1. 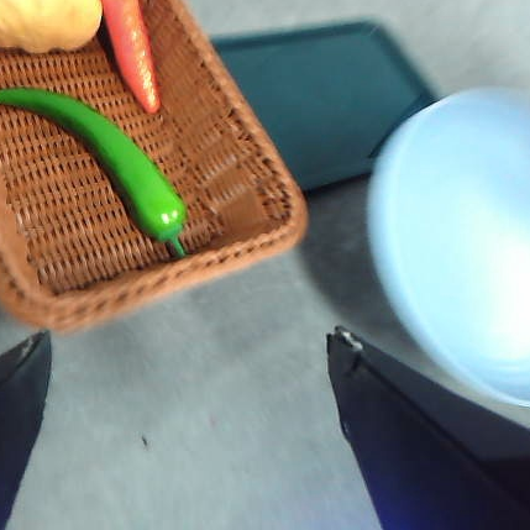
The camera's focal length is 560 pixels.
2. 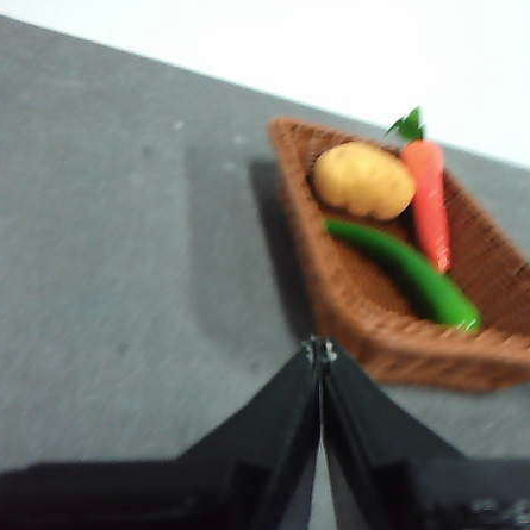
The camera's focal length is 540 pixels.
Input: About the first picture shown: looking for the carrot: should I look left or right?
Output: Left
